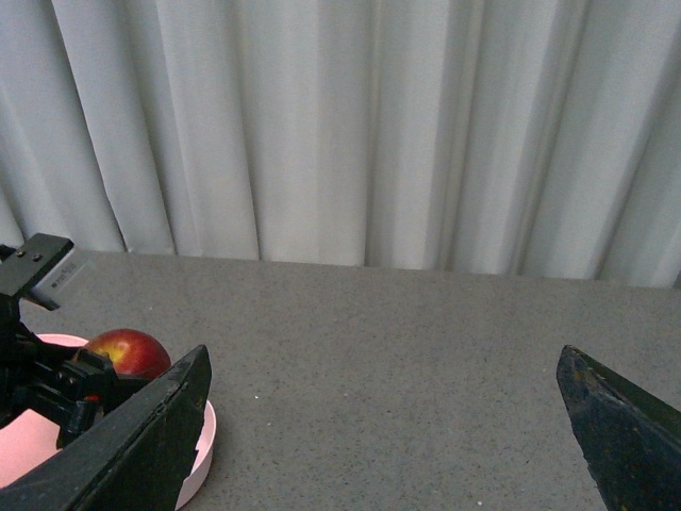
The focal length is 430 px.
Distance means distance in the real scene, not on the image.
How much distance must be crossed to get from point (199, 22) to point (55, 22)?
0.20 metres

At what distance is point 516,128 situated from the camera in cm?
56.9

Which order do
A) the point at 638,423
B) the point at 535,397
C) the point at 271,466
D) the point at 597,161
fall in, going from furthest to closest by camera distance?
the point at 597,161, the point at 535,397, the point at 271,466, the point at 638,423

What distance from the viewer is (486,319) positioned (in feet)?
1.88

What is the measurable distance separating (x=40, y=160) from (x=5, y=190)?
0.12 meters

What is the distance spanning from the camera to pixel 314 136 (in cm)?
58.1

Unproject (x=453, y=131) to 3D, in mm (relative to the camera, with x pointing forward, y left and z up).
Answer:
(597, -159, 183)

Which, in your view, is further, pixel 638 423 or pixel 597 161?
pixel 597 161

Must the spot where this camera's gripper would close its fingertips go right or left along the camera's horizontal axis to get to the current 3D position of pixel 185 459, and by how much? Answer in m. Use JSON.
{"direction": "left", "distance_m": 0.040}

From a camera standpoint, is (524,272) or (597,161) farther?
(524,272)

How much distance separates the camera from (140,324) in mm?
562

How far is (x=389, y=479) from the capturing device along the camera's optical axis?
0.38m

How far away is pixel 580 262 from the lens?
0.68 meters

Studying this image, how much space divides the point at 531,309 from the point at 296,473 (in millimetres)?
396

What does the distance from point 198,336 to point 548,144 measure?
0.56 m

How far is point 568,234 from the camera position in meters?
0.66

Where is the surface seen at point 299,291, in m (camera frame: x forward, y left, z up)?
(0.628, 0.061, -0.045)

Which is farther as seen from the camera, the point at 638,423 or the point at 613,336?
the point at 613,336

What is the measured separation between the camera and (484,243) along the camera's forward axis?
0.67 meters

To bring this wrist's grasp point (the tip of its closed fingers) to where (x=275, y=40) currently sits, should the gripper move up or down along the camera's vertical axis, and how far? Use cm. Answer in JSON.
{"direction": "up", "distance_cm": 29.7}

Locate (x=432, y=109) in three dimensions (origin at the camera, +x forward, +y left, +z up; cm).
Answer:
(55.8, -12.1, 20.0)

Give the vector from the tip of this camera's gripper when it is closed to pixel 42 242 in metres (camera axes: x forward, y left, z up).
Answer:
(0.160, 0.193, 0.034)

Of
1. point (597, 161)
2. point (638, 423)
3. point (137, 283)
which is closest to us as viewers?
point (638, 423)

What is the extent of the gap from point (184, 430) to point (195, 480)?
1.033ft

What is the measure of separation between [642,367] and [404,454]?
12.55 inches

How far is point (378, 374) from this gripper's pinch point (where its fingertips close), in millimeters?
402

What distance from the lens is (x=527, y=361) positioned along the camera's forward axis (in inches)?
19.92
